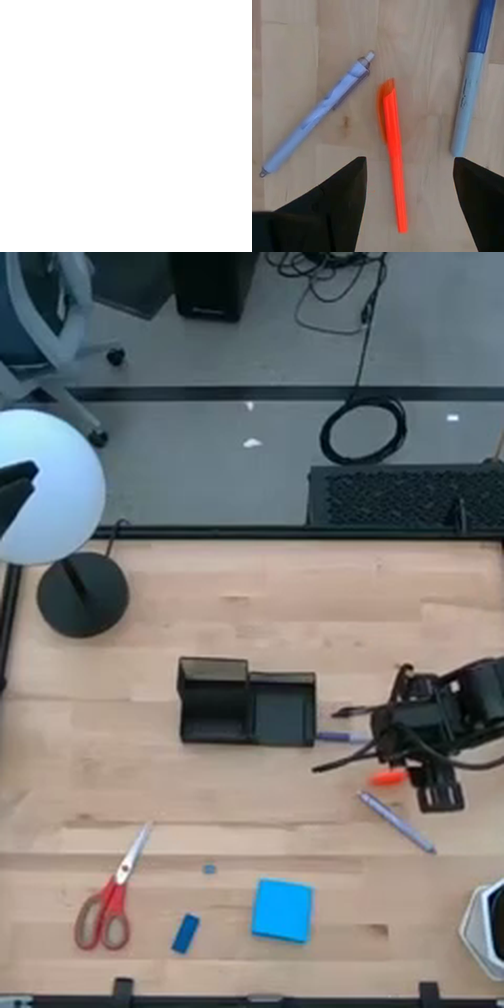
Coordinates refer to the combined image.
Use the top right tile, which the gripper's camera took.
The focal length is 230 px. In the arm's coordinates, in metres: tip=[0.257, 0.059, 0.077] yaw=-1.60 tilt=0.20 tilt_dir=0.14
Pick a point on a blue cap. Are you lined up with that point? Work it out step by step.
Blue cap: pixel (482, 28)
Going straight down, the gripper lands at: (403, 132)
Error right in the image ~ 0.062 m
Error up in the image ~ 0.084 m
Image right, in the arm's axes = (cos(yaw), sin(yaw)) = (cos(-1.60), sin(-1.60)) = (-0.029, -1.000)
Image up, in the arm's axes = (-sin(yaw), cos(yaw)) = (1.000, -0.029)
Move = error right * image right + error up * image up = 0.062 * (-0.029, -1.000) + 0.084 * (1.000, -0.029) = (0.082, -0.064) m
Goal = tip + move = (0.257, 0.059) + (0.082, -0.064) = (0.339, -0.005) m
Distance to move = sqrt(0.082**2 + (-0.064)**2) = 0.104 m
Lined up (within 0.02 m)? 0.104 >= 0.02, so no
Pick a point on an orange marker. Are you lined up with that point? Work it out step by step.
Orange marker: pixel (393, 161)
Going straight down, the gripper lands at: (403, 132)
Error right in the image ~ -0.008 m
Error up in the image ~ -0.025 m
Image right, in the arm's axes = (cos(yaw), sin(yaw)) = (cos(-1.60), sin(-1.60)) = (-0.029, -1.000)
Image up, in the arm's axes = (-sin(yaw), cos(yaw)) = (1.000, -0.029)
Move = error right * image right + error up * image up = -0.008 * (-0.029, -1.000) + (-0.025) * (1.000, -0.029) = (-0.025, 0.009) m
Goal = tip + move = (0.257, 0.059) + (-0.025, 0.009) = (0.232, 0.068) m
Distance to move = sqrt((-0.025)**2 + 0.009**2) = 0.027 m
Lined up (within 0.02 m)? 0.027 >= 0.02, so no
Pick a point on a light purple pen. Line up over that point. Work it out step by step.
Light purple pen: pixel (317, 115)
Going straight down, the gripper lands at: (403, 132)
Error right in the image ~ -0.071 m
Error up in the image ~ 0.015 m
Image right, in the arm's axes = (cos(yaw), sin(yaw)) = (cos(-1.60), sin(-1.60)) = (-0.029, -1.000)
Image up, in the arm's axes = (-sin(yaw), cos(yaw)) = (1.000, -0.029)
Move = error right * image right + error up * image up = -0.071 * (-0.029, -1.000) + 0.015 * (1.000, -0.029) = (0.017, 0.071) m
Goal = tip + move = (0.257, 0.059) + (0.017, 0.071) = (0.274, 0.130) m
Distance to move = sqrt(0.017**2 + 0.071**2) = 0.073 m
Lined up before the move (within 0.02 m)? 0.073 >= 0.02, so no
